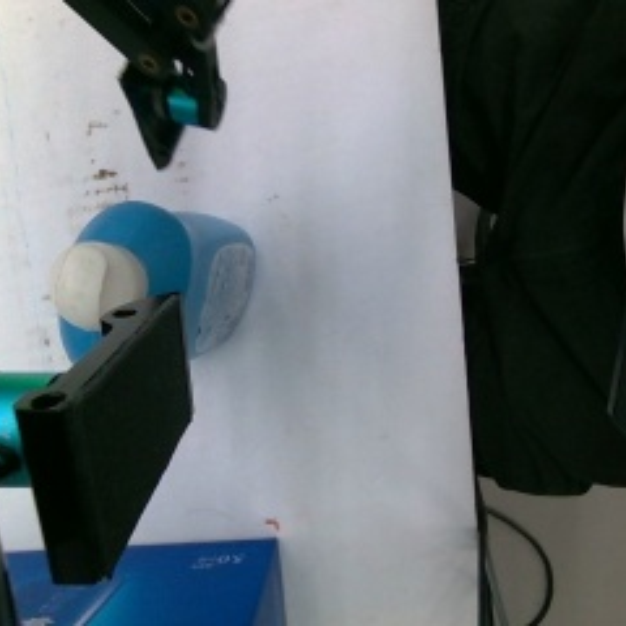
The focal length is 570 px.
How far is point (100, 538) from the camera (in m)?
0.072
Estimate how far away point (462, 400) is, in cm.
40.3
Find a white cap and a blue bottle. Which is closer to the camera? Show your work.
White cap: at (100, 280), depth ≈ 19.8 cm
Blue bottle: at (149, 251), depth ≈ 22.3 cm
Depths: 19.8 < 22.3
Closer: white cap
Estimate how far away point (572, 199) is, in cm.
39.7
